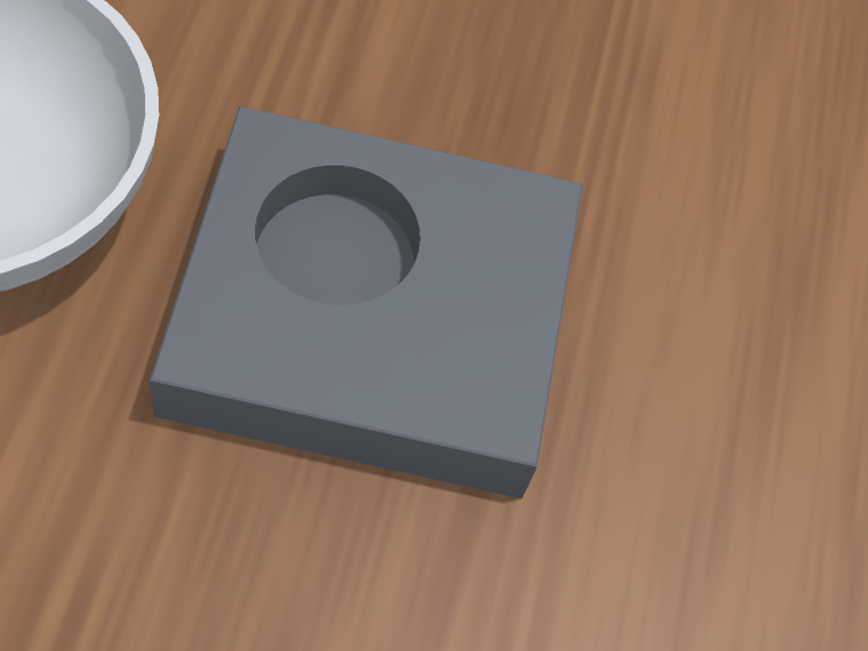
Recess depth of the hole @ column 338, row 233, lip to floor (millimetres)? 12
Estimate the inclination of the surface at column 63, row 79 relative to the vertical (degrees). 45
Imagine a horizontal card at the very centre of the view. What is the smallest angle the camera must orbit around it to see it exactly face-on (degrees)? 30
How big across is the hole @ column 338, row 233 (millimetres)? 38
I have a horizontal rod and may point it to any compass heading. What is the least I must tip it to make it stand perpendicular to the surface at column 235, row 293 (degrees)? 90
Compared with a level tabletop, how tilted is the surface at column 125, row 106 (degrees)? 60
